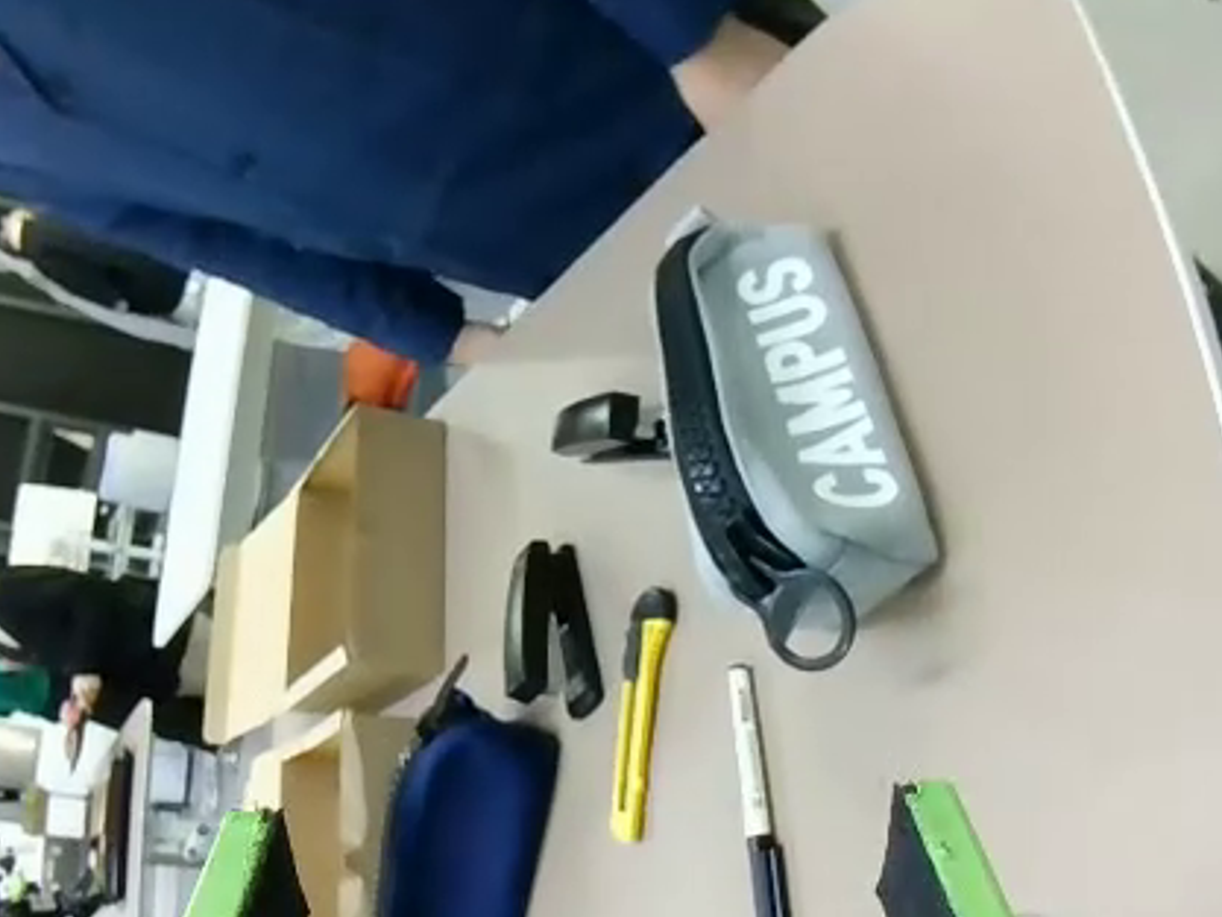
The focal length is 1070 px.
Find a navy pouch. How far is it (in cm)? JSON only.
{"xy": [470, 810], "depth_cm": 67.8}
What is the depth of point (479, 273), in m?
0.879
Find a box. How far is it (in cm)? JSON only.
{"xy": [370, 543], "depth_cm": 88.9}
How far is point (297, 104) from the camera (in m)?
0.682
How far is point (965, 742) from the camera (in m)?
0.405
